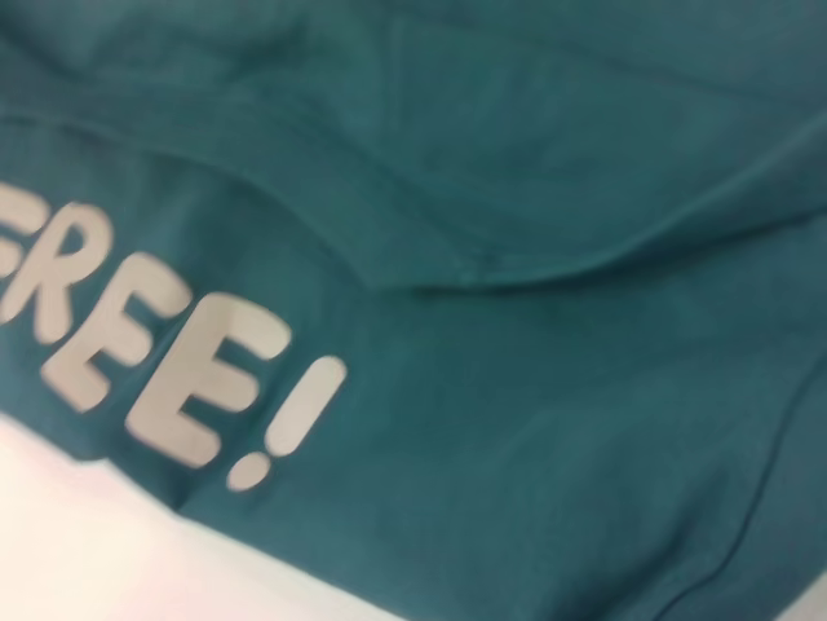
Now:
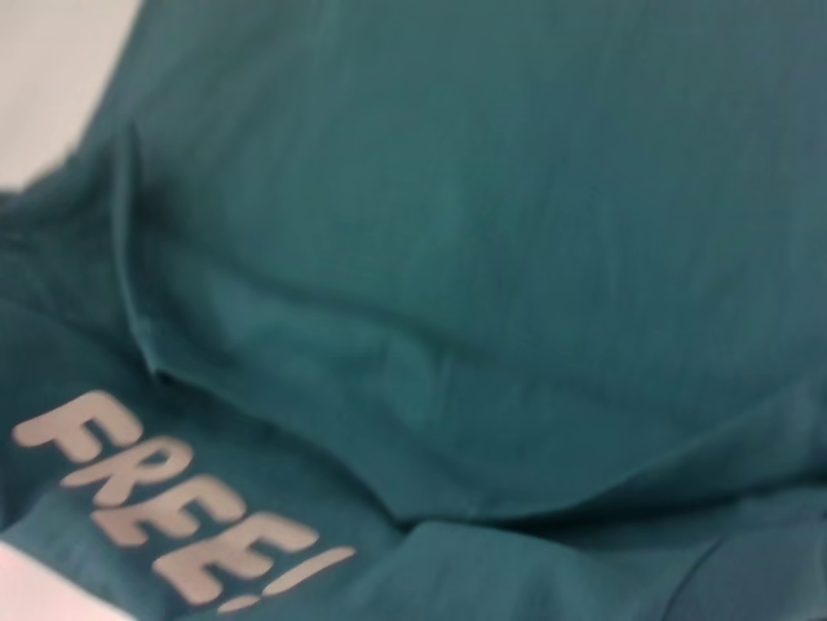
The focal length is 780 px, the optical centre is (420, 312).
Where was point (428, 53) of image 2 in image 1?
out of view
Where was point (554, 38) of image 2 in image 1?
out of view
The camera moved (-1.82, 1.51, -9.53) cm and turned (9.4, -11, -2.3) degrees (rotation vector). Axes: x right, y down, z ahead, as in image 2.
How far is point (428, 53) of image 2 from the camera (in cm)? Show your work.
In image 1: out of view, so can't triangulate
Estimated depth ≈ 43.8 cm
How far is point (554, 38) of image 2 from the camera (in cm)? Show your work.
In image 1: out of view, so can't triangulate
Estimated depth ≈ 40.1 cm
